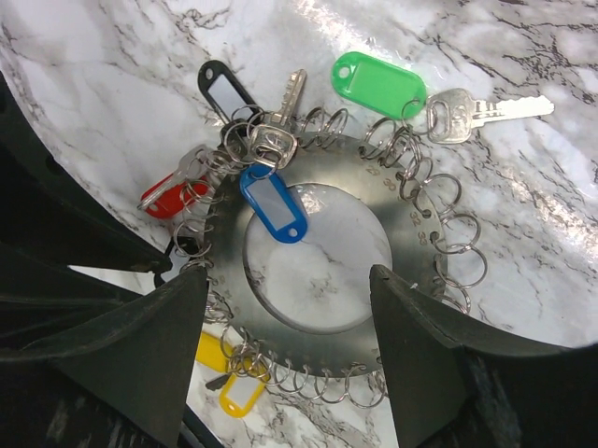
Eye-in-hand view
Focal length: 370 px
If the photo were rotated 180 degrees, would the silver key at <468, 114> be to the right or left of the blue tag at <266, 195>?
left

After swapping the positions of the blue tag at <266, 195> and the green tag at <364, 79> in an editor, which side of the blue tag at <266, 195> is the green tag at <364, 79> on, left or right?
left

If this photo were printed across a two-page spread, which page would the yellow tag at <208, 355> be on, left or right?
left

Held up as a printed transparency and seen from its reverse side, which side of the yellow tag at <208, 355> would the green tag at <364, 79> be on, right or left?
left

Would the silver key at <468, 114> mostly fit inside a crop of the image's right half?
yes

